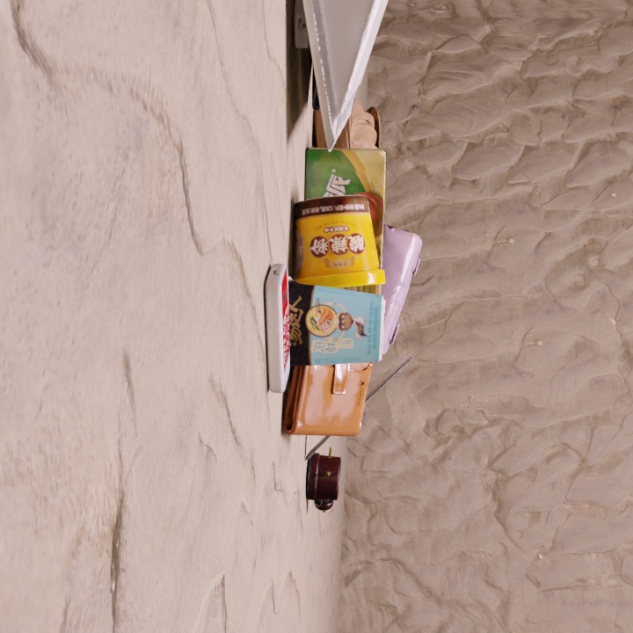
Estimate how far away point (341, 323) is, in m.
0.889
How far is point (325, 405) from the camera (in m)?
1.025
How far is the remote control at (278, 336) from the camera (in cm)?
84.8
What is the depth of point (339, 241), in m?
0.971
